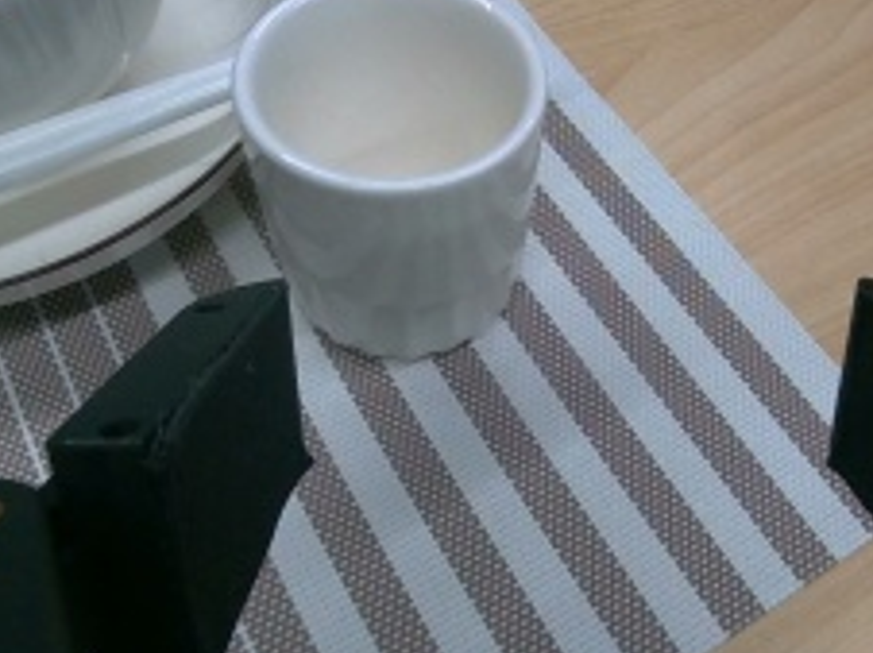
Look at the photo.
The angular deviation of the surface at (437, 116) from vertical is 33°.
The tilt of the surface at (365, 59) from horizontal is 64°.
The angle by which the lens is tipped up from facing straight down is 32°.
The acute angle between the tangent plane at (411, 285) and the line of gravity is 1°.
